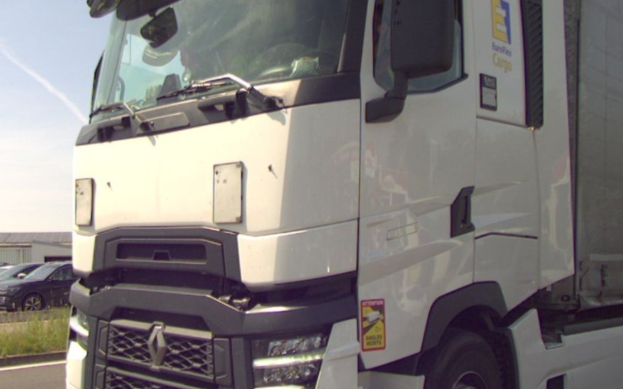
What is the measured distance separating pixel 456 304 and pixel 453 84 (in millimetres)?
1159

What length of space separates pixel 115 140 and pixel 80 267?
87 centimetres

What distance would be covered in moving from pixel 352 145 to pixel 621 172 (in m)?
3.38

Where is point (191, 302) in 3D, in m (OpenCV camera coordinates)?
(-0.66, 0.57, 3.82)

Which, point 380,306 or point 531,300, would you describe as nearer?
point 380,306

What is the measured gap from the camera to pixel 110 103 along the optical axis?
4.54 meters

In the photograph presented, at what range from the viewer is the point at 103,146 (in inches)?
176

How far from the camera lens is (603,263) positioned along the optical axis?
5741 mm

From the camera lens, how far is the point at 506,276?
4605 mm

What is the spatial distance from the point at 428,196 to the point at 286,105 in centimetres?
94

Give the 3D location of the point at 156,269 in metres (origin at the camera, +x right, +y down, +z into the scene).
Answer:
(-0.94, 0.44, 4.19)

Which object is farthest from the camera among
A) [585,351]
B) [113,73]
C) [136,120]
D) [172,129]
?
[585,351]

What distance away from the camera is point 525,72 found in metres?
4.93

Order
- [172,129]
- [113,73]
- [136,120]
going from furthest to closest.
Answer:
[113,73], [136,120], [172,129]

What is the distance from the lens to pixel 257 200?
11.8 ft

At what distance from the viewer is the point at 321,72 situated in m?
3.52

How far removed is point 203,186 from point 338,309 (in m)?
0.99

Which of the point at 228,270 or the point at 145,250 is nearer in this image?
the point at 228,270

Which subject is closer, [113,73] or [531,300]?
[113,73]

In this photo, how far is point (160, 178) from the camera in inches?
160

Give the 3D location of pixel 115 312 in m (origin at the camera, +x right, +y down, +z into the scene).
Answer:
(-1.25, 0.73, 4.36)

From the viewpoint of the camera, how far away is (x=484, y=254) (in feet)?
14.4

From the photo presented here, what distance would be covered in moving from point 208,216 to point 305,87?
847 mm
